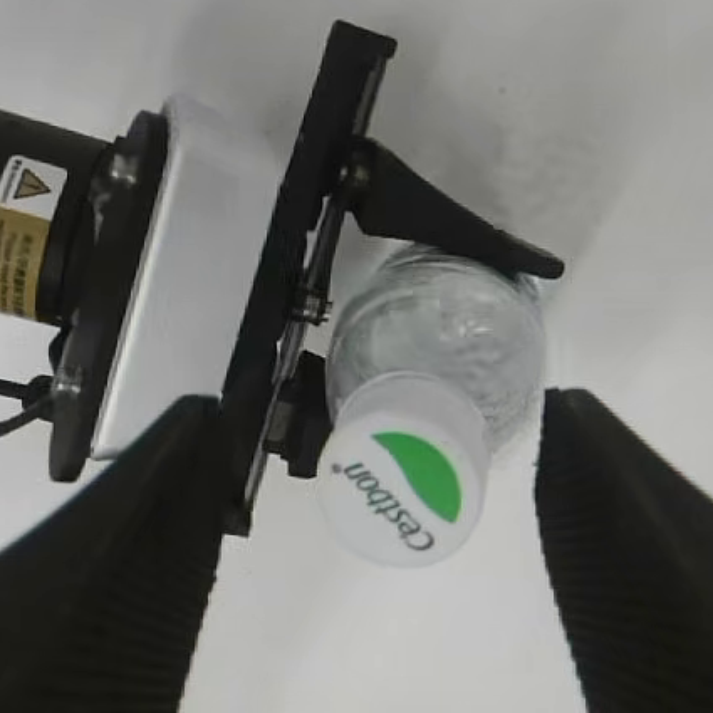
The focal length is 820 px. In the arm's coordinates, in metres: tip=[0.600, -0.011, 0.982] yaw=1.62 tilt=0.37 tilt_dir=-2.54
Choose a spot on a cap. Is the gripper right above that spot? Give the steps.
Cap: at (406, 492)
Going straight down, the gripper lands at: (421, 385)
Error right in the picture ≈ -0.002 m
Error up in the picture ≈ -0.019 m
Picture right, in the arm's axes = (cos(yaw), sin(yaw)) = (cos(1.62), sin(1.62)) = (-0.049, 0.999)
Picture up, in the arm's axes = (-sin(yaw), cos(yaw)) = (-0.999, -0.049)
Move = error right × picture right + error up × picture up = -0.002 × (-0.049, 0.999) + (-0.019) × (-0.999, -0.049) = (0.019, -0.001) m
Target = tip + move = (0.600, -0.011) + (0.019, -0.001) = (0.619, -0.012) m
Distance to move = √(0.019² + (-0.001)²) = 0.019 m
Lined up (within 0.02 m)? 0.019 < 0.02, so yes
